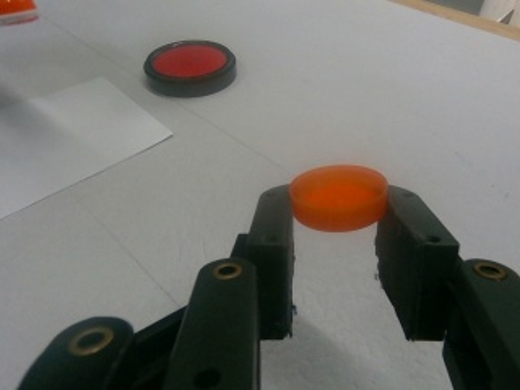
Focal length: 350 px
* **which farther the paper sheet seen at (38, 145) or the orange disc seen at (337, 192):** The paper sheet.
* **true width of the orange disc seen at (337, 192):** 1.0 inches.
